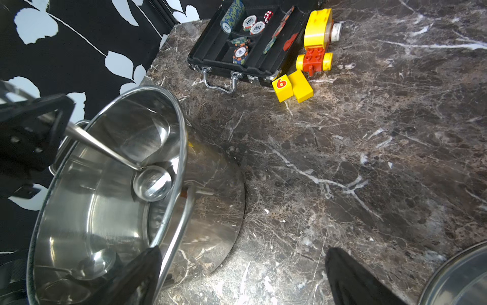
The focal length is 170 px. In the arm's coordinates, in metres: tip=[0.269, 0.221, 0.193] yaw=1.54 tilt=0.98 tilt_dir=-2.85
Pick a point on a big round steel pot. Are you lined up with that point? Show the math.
Big round steel pot: at (93, 215)
Spot straight below the gripper: (296, 249)
Gap right in the image: about -0.302 m
Gap up in the image: about 0.043 m
Image right, in the arm's axes = (cos(yaw), sin(yaw)) = (cos(1.54), sin(1.54)) = (0.031, 1.000)
Image up, in the arm's axes = (-sin(yaw), cos(yaw)) = (-1.000, 0.031)
Move = gap right * image right + gap up * image up = -0.302 * (0.031, 1.000) + 0.043 * (-1.000, 0.031) = (-0.052, -0.301) m
New position = tip + move = (0.269, 0.221) + (-0.052, -0.301) = (0.217, -0.080) m
Distance to move = sqrt((-0.052)^2 + (-0.301)^2) = 0.305 m
Lined up (within 0.02 m)? 0.305 >= 0.02, so no
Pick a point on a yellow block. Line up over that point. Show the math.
Yellow block: at (301, 88)
Spot straight below the gripper: (296, 249)
Gap right in the image: about 0.045 m
Gap up in the image: about 0.247 m
Image right, in the arm's axes = (cos(yaw), sin(yaw)) = (cos(1.54), sin(1.54)) = (0.031, 1.000)
Image up, in the arm's axes = (-sin(yaw), cos(yaw)) = (-1.000, 0.031)
Move = gap right * image right + gap up * image up = 0.045 * (0.031, 1.000) + 0.247 * (-1.000, 0.031) = (-0.246, 0.053) m
New position = tip + move = (0.269, 0.221) + (-0.246, 0.053) = (0.023, 0.274) m
Distance to move = sqrt((-0.246)^2 + 0.053^2) = 0.252 m
Lined up already (within 0.02 m)? 0.252 >= 0.02, so no
